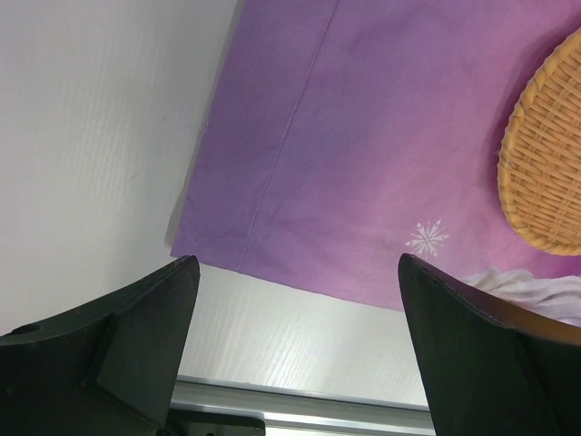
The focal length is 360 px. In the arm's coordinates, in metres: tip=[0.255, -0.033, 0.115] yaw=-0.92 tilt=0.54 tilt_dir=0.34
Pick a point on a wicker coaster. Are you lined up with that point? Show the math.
Wicker coaster: pixel (539, 167)
Going straight down, the gripper lands at: (272, 195)
Gap right in the image ~ 0.197 m
Gap up in the image ~ 0.014 m
Image right, in the arm's axes = (cos(yaw), sin(yaw)) = (cos(-0.92), sin(-0.92)) = (0.606, -0.796)
Image up, in the arm's axes = (-sin(yaw), cos(yaw)) = (0.796, 0.606)
Move = gap right * image right + gap up * image up = 0.197 * (0.606, -0.796) + 0.014 * (0.796, 0.606) = (0.131, -0.148) m
Target = tip + move = (0.255, -0.033) + (0.131, -0.148) = (0.386, -0.181) m
Length of the move = sqrt(0.131**2 + (-0.148)**2) = 0.198 m
Lined up (within 0.02 m)? 0.198 >= 0.02, so no
